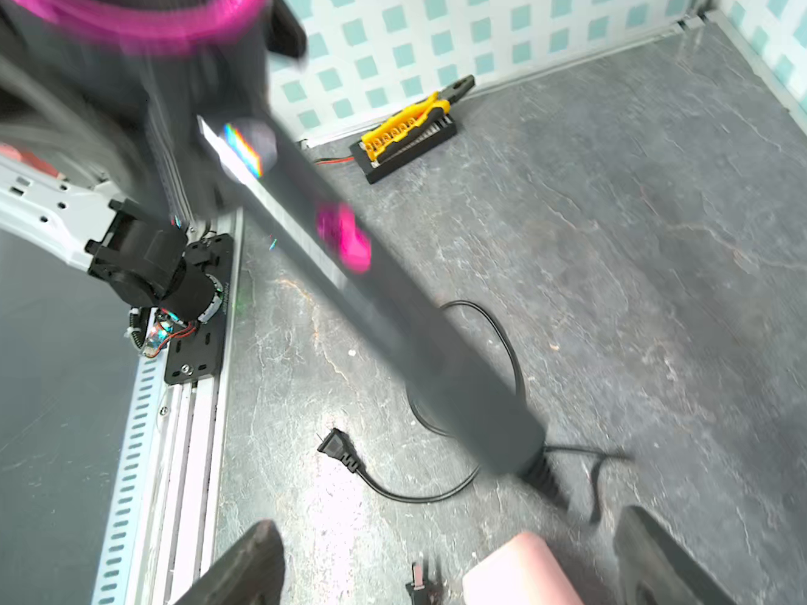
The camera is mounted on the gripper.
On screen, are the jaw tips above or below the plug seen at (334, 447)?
Below
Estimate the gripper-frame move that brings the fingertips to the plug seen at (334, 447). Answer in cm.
11.2 cm to the left, 20.9 cm down, 25.9 cm forward
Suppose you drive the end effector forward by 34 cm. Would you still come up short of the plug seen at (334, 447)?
Nope
